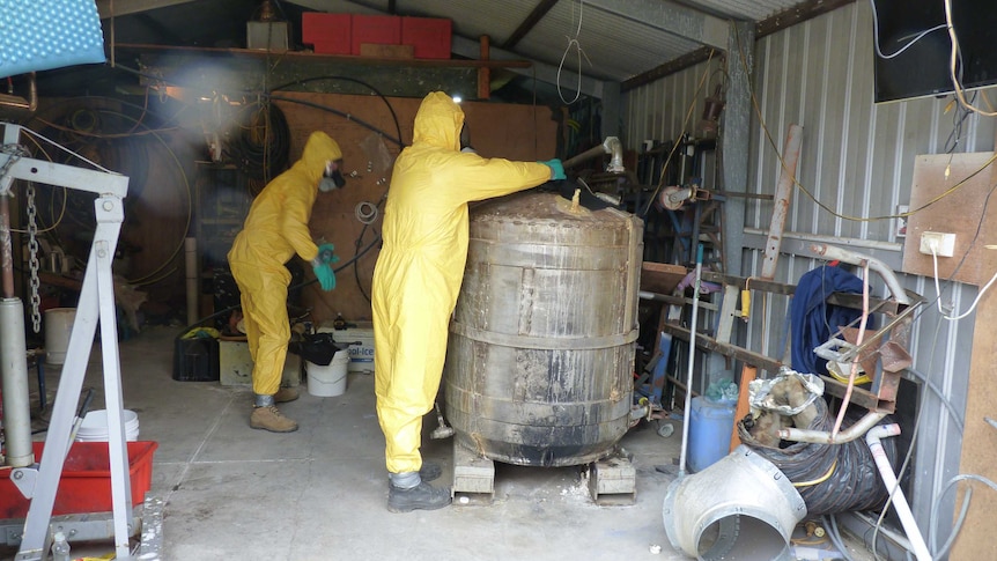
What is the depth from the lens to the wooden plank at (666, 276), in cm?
492.6
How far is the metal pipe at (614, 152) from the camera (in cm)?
396.1
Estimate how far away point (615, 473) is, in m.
3.809
